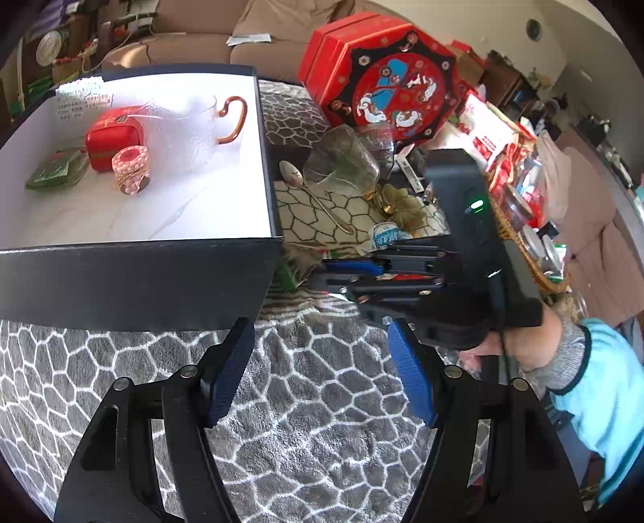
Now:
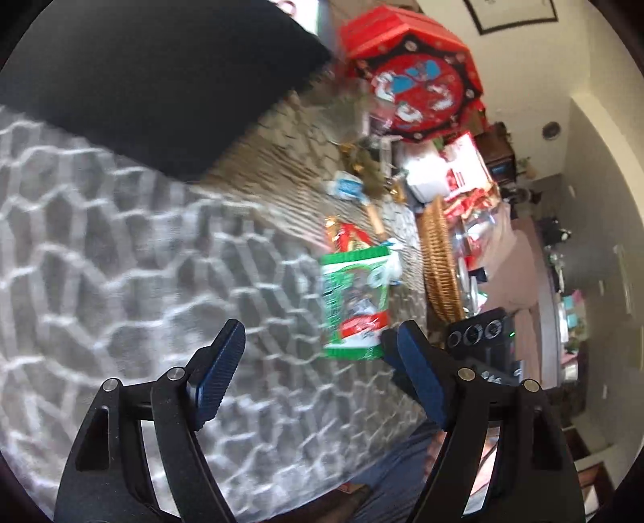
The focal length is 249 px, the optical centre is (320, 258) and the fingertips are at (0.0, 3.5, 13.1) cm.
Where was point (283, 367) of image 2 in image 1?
[377, 426]
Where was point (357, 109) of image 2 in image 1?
[357, 153]
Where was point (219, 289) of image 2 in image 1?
[305, 392]
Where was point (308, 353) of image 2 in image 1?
[398, 406]
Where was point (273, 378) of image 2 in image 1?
[371, 437]
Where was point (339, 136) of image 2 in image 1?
[357, 186]
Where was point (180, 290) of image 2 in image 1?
[275, 407]
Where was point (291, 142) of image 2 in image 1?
[316, 226]
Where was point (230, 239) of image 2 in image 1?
[300, 350]
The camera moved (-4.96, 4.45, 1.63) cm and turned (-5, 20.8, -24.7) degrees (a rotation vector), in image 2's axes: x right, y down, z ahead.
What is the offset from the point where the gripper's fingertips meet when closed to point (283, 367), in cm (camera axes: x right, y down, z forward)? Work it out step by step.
Match in image 1: (377, 426)
Lens distortion: large, but it mostly cancels out here
Without the rotation = (377, 426) rotated by (5, -20.8, 24.7) degrees = (218, 390)
Shift in x = 218 - 283 = -65 px
Pixels from centre = 218 - 320 = -102 px
Depth = (focal length * move right - pixels from centre * move ahead) / shift = (249 * (-4.96) - (-102) * 1.63) / (-65) = (-1235.04 - (-166.26)) / (-65) = -1068.78 / (-65) = 16.4 cm
Right of the camera: about -2.7 cm
Down from the camera: about 7.8 cm
Offset = (right, down, depth) - fingertips = (-2.7, 7.8, 16.4) - (0.0, 3.5, 13.1) = (-2.7, 4.3, 3.3) cm
Would closing now pinch that exact spot? no
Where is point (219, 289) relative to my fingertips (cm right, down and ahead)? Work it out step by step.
Match in image 1: (305, 392)
Lens distortion: large, but it mostly cancels out here
Without the rotation = (305, 392) rotated by (5, -20.8, 24.7) degrees = (155, 341)
Shift in x = 155 - 219 = -64 px
Pixels from centre = 155 - 320 = -165 px
Depth = (focal length * move right - pixels from centre * move ahead) / shift = (249 * (-4.96) - (-165) * 1.63) / (-64) = (-1235.04 - (-268.95)) / (-64) = -966.09 / (-64) = 15.1 cm
Right of the camera: about -6.6 cm
Down from the camera: about 2.0 cm
Offset = (right, down, depth) - fingertips = (-6.6, 2.0, 15.1) - (0.0, 3.5, 13.1) = (-6.6, -1.5, 2.0) cm
Would closing now pinch that exact spot? no
